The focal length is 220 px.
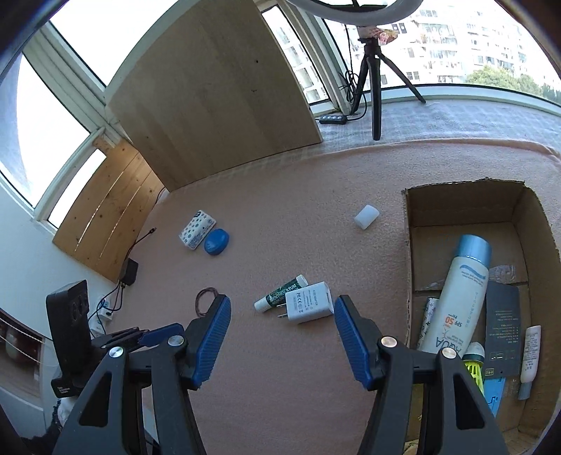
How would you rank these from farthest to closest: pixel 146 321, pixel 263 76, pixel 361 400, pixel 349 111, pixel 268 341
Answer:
pixel 349 111 > pixel 146 321 > pixel 263 76 > pixel 268 341 > pixel 361 400

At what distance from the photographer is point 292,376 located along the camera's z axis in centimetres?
20.6

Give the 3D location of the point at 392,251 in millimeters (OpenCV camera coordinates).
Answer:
(127, 9, 226)

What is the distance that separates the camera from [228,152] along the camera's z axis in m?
0.487

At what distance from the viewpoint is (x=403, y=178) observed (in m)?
0.265

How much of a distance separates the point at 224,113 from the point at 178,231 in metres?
0.299

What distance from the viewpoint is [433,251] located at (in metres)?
0.194

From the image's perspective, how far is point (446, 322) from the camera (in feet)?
0.427

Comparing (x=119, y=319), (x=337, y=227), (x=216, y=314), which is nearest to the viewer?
(x=216, y=314)

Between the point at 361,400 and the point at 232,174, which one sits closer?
the point at 361,400

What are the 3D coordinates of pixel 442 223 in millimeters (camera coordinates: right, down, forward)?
(187, -23, 200)

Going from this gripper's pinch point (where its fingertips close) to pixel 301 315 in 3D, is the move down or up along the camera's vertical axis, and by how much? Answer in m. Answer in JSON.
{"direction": "down", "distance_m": 0.039}

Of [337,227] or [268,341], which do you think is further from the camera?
[337,227]

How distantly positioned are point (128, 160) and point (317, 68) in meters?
0.691

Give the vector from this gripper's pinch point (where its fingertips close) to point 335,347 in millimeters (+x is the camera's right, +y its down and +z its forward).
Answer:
(56, 72, 74)

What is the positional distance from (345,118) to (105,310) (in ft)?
2.674

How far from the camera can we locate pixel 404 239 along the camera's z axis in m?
0.225

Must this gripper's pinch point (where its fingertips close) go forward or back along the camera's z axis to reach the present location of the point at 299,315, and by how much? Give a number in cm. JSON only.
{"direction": "forward", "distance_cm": 9.0}

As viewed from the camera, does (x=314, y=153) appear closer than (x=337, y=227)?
No

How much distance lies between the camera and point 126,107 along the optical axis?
42.3 centimetres

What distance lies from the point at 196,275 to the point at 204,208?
18.0cm

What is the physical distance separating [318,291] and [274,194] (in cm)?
21.4

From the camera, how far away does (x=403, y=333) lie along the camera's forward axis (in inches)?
6.93

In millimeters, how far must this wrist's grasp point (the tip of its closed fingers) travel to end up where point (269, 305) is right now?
134

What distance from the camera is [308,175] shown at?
1.191 ft

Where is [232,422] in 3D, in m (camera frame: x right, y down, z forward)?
(-0.061, 0.225, 0.198)

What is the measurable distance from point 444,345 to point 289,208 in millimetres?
285
